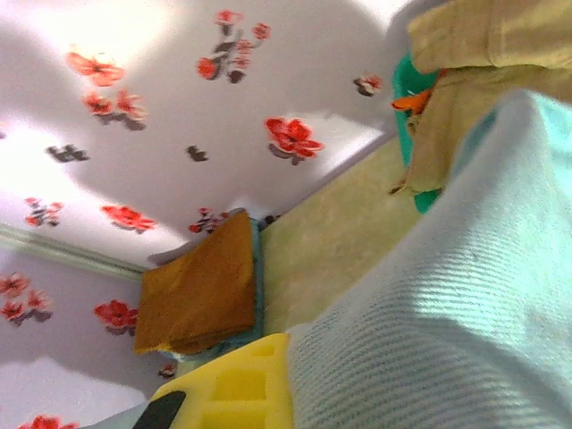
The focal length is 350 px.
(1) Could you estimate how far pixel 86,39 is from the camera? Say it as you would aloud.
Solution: Four hundred sixty-five millimetres.
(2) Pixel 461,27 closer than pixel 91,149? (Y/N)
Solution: Y.
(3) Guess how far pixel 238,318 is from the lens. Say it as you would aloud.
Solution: Six hundred twenty-four millimetres.
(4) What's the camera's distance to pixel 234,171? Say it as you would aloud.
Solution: Six hundred sixty-eight millimetres.
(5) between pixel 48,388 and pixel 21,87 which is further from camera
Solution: Pixel 48,388.
